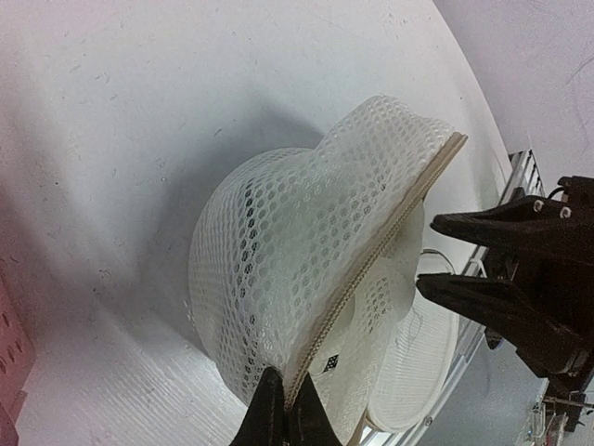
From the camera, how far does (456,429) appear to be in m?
0.295

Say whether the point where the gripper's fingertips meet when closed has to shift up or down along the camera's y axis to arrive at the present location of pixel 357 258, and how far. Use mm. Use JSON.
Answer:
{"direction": "up", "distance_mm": 42}

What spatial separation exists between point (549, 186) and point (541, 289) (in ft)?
1.556

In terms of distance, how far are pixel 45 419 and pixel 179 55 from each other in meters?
0.251

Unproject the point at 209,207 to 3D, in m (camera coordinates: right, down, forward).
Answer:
(-0.045, -0.006, 0.174)

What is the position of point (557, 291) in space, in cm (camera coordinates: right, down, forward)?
(14.1, 3.8, 12.2)

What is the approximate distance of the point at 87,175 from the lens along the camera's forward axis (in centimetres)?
15.6

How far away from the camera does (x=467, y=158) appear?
1.157 feet

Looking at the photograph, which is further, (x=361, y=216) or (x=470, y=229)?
(x=470, y=229)

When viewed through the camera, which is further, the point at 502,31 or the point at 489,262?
the point at 502,31

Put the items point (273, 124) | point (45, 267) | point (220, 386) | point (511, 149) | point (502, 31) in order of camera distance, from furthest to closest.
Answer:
point (511, 149), point (502, 31), point (273, 124), point (220, 386), point (45, 267)

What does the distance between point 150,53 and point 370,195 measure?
0.586 ft

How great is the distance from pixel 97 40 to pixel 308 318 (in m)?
0.210

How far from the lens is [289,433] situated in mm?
65

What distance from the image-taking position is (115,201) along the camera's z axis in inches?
6.43

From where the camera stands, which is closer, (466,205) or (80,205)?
(80,205)

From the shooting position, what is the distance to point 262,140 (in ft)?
0.700

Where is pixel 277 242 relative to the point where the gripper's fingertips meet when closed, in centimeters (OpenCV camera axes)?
(-0.3, -4.5, 0.7)

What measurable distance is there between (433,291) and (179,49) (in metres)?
0.210

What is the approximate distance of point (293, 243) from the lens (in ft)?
0.311

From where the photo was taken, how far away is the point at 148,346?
0.164 meters

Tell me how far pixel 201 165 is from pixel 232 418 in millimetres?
169

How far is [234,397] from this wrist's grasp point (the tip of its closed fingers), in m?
0.119

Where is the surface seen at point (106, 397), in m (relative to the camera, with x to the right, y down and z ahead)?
(-0.109, 0.106, 0.146)

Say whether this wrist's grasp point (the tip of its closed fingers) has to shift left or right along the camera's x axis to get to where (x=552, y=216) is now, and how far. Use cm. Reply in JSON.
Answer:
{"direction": "right", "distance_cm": 13.0}

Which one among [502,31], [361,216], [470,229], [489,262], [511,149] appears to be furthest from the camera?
[511,149]

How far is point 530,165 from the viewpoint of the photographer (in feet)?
1.454
